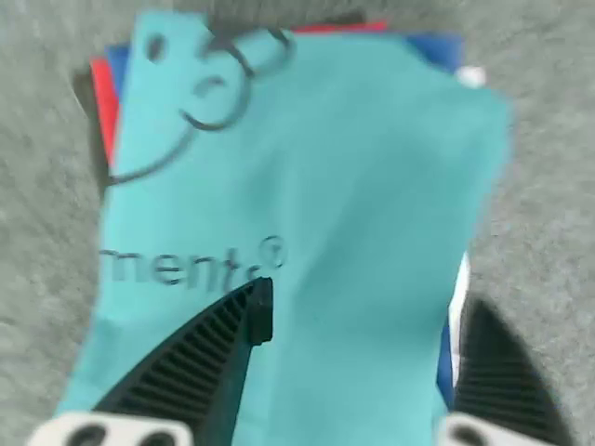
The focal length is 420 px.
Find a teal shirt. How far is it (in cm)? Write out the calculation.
Location: (339, 185)
Edges: (106, 201), (457, 271)
Span in the image = √((457 − 106)² + (271 − 201)²) = 358 px
Physical span ≈ 14.1 cm
Depth = focal length × physical span ÷ span in the image = 420 × 14.1 ÷ 358 = 16.5 cm
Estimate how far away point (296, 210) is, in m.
0.164
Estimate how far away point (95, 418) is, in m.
0.072
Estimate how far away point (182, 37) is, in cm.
16.7
